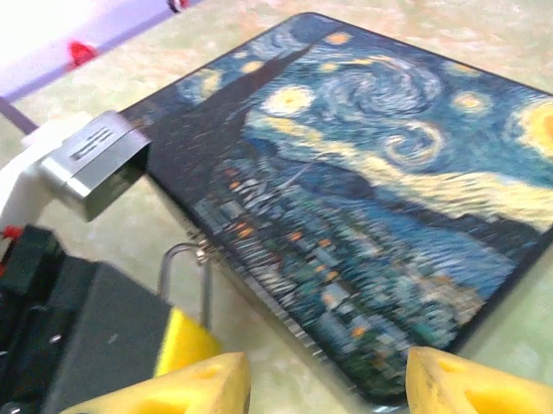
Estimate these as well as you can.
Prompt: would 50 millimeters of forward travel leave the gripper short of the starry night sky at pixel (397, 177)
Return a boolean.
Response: True

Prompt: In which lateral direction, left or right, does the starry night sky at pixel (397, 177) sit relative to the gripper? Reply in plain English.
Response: Relative to the gripper, the starry night sky at pixel (397, 177) is on the right.

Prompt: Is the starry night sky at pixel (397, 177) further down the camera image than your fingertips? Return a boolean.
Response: False.

